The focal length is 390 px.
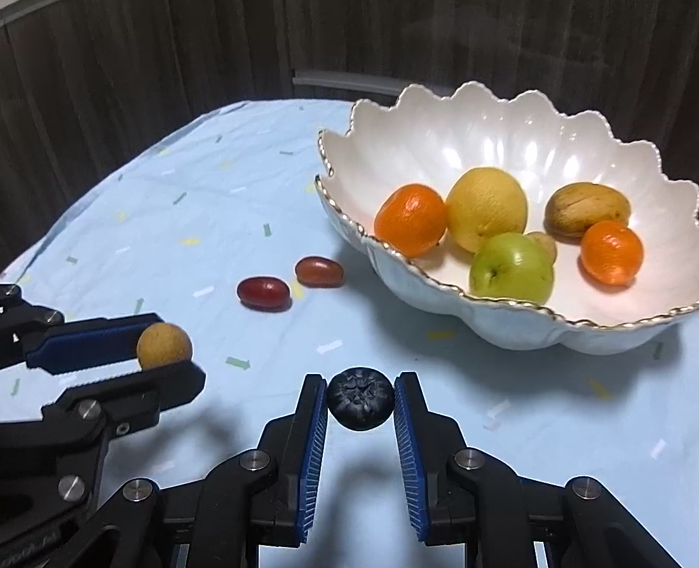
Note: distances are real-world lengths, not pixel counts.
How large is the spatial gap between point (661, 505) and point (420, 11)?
2.403 feet

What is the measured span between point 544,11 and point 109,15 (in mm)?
905

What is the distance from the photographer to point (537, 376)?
0.631 feet

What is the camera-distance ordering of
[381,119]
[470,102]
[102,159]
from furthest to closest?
[102,159] > [470,102] > [381,119]

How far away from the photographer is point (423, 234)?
0.221 meters

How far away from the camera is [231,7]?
0.700m

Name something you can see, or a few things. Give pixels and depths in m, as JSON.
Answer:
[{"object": "dark blueberry", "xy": [359, 399], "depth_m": 0.115}, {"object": "green apple", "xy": [511, 269], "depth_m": 0.186}]

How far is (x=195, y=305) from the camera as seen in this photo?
241 millimetres

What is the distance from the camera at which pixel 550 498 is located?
0.065 metres

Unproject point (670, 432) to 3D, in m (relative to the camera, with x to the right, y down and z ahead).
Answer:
(0.176, 0.082, 0.150)

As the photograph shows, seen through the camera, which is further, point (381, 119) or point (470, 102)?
point (470, 102)

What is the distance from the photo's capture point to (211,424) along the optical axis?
0.602 feet

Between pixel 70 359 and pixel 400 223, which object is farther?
pixel 400 223

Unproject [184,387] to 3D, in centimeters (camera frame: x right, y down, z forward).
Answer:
(-5.9, 3.6, 12.7)

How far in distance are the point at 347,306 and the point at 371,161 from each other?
0.393ft

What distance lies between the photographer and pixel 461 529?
6.4 centimetres

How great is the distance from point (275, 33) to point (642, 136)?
75.5 cm

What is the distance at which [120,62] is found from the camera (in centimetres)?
71.6
